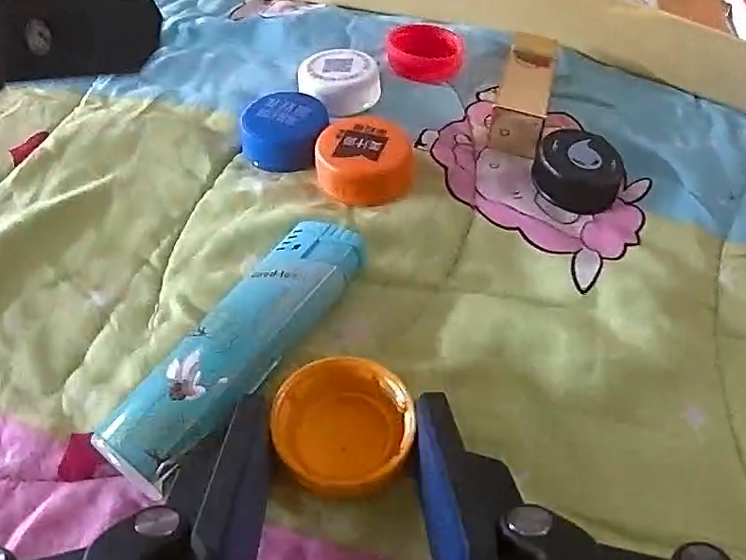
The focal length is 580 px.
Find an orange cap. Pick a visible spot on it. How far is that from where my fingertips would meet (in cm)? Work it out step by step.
Where the fingertips would meet: pixel (352, 419), depth ~ 12.9 cm
Orange cap: pixel (362, 159), depth ~ 16.8 cm
Forward = object depth - fingertip depth = 16.8 - 12.9 = 3.9 cm
Right of the fingertips ~ 0.3 cm
Down from the fingertips ~ -6.6 cm
Distance = sqrt(forward**2 + right**2 + down**2) = sqrt(3.9**2 + 0.3**2 + (-6.6)**2) = 7.7 cm
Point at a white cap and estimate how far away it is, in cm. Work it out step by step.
Position in the image: (340, 76)
Opposite edges: (297, 85), (380, 81)
Size in pixels = sqrt((380 - 297)**2 + (85 - 81)**2) = 83 px
Real size ~ 3.0 cm
Depth = focal length * real size / size in pixels = 580 * 3.0 / 83 = 21.0 cm
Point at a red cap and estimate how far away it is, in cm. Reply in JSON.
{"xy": [425, 49], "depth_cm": 22.8}
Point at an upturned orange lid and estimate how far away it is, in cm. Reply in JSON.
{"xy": [342, 437], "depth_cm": 12.1}
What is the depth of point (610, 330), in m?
0.142
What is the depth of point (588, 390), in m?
0.131
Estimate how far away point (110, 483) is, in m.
0.118
